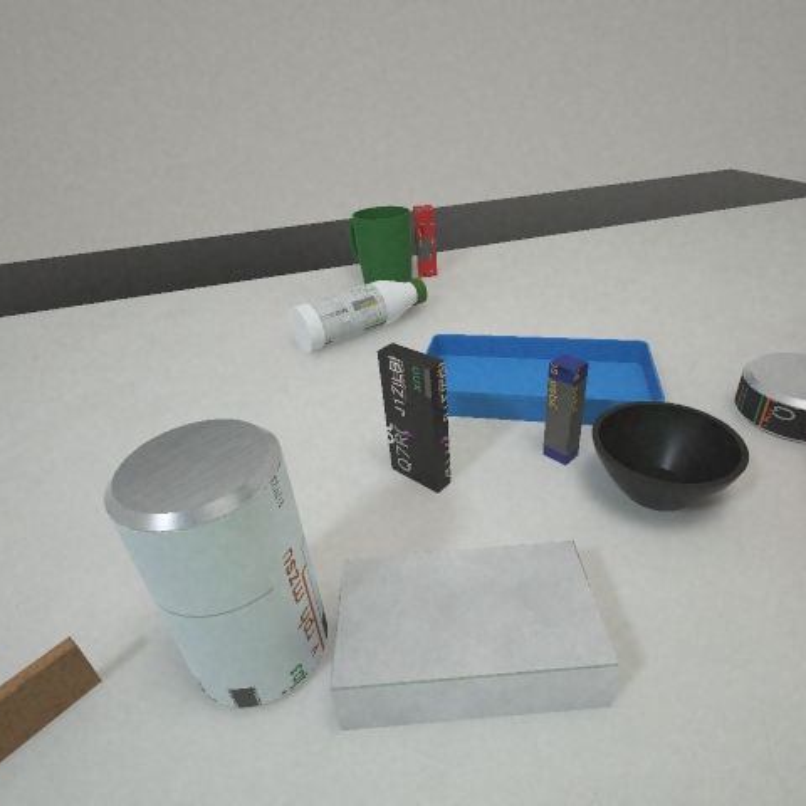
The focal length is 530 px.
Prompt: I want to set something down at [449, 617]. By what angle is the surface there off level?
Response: roughly 0°

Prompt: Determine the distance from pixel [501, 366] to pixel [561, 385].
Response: roughly 6in

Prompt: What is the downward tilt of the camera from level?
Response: roughly 32°

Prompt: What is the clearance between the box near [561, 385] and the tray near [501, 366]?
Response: roughly 1in

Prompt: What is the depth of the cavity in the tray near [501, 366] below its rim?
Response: roughly 1in

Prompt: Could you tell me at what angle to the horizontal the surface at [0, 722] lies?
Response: roughly 90°

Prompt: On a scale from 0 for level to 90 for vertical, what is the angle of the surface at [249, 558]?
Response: roughly 90°

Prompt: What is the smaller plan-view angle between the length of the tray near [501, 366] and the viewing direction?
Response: roughly 73°

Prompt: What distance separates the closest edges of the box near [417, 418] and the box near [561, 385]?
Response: roughly 3in

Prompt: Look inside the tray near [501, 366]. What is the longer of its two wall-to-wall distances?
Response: roughly 8in

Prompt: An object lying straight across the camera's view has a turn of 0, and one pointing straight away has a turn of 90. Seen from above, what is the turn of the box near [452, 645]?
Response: roughly 1°

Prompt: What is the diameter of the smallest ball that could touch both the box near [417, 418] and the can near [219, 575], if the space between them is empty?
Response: roughly 4in

